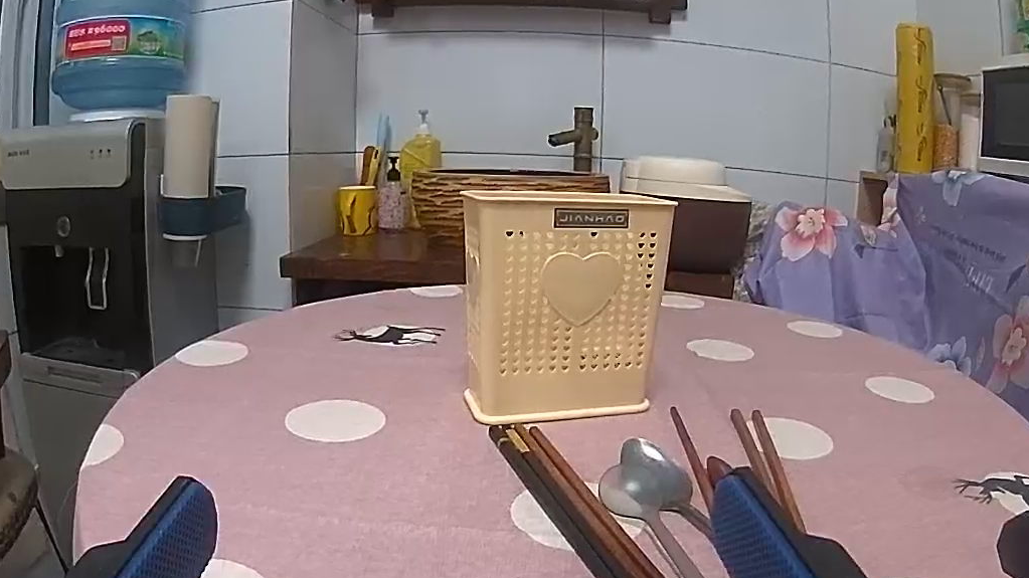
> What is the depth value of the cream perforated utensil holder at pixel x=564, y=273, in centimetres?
Its depth is about 40.8 centimetres.
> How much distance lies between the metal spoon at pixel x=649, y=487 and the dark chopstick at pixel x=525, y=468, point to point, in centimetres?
Looks like 7.4 centimetres.
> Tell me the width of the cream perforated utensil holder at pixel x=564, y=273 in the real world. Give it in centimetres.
About 13.8 centimetres.
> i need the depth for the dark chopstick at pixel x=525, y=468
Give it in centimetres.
About 35.6 centimetres.
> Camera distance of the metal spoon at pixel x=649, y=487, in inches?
Close to 12.7 inches.
